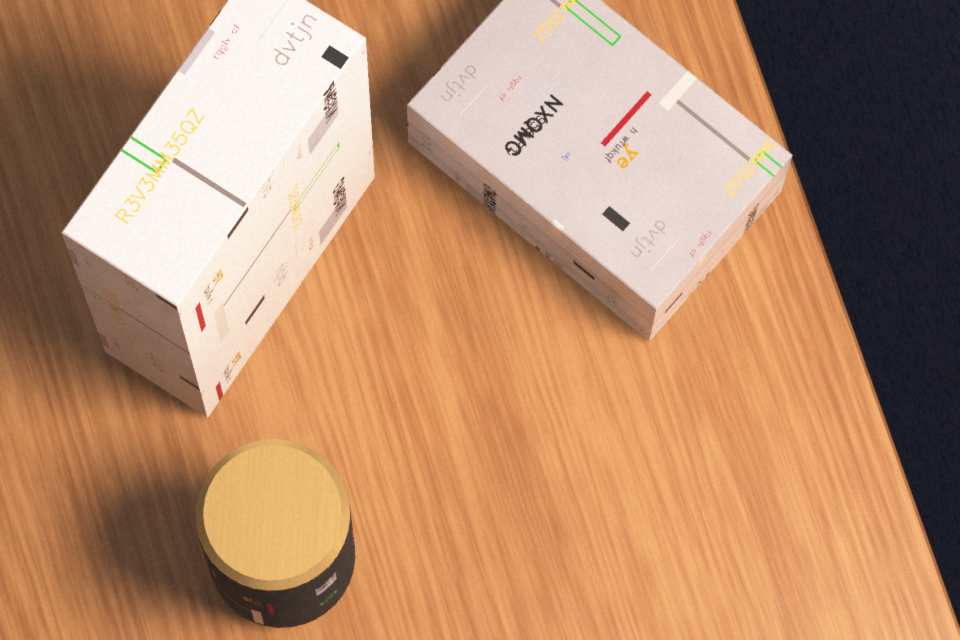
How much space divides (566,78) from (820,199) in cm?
84.2

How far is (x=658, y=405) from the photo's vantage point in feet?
5.993

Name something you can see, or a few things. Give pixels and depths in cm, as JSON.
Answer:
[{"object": "can", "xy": [276, 532], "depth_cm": 169.5}]

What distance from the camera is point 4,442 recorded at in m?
1.818

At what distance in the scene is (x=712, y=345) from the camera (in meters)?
1.835

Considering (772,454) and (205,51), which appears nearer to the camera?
(205,51)

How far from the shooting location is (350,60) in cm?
164.6

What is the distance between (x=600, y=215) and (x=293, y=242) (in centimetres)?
15.5

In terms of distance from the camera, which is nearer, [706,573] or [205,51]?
[205,51]

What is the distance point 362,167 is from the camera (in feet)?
5.948

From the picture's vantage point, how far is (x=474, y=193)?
184.7 centimetres

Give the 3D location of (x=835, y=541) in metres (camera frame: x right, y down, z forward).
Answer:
(0.181, 0.113, 1.809)

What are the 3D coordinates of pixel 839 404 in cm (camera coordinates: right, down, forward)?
(18.5, 4.3, 182.8)

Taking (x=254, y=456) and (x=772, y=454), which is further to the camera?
(x=772, y=454)

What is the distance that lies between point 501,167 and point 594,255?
0.065m

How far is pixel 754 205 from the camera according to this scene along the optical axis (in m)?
1.808

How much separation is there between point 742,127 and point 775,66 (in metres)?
0.847

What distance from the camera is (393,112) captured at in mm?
1867
